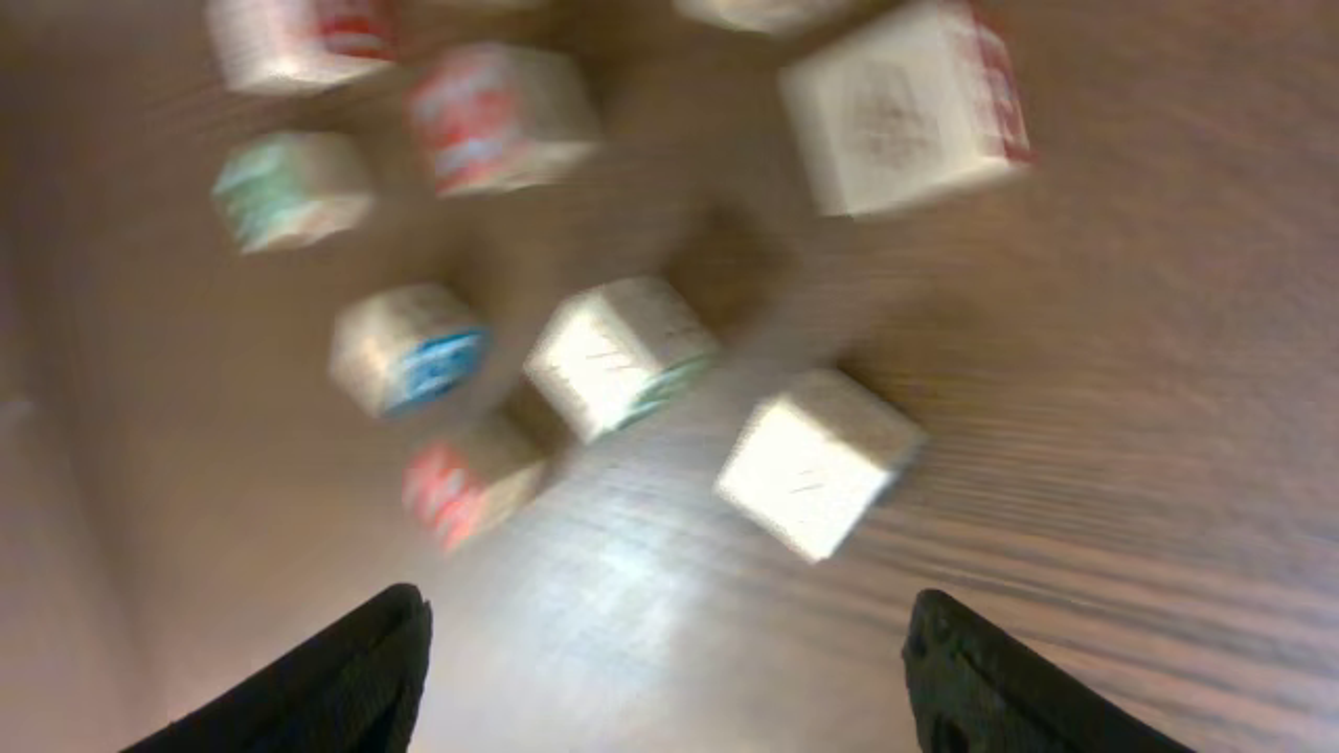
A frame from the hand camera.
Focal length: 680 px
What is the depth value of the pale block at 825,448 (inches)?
Its depth is about 5.9 in.
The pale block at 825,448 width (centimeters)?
Just about 3.3 cm.
